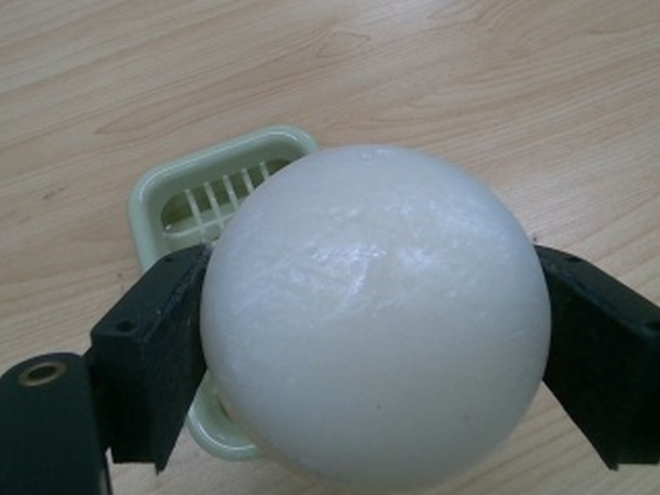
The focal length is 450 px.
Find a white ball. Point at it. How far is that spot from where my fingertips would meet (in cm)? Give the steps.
Where the fingertips would meet: at (356, 277), depth ~ 11.4 cm
White ball: at (376, 324), depth ~ 7.0 cm
Ahead = object depth - fingertip depth = 7.0 - 11.4 = -4.4 cm
Right of the fingertips ~ 0.0 cm
Down from the fingertips ~ 0.5 cm
Total distance = sqrt(ahead**2 + right**2 + down**2) = sqrt((-4.4)**2 + 0.0**2 + 0.5**2) = 4.4 cm
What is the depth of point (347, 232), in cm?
7.5
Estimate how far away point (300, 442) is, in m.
0.071
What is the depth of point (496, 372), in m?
0.072
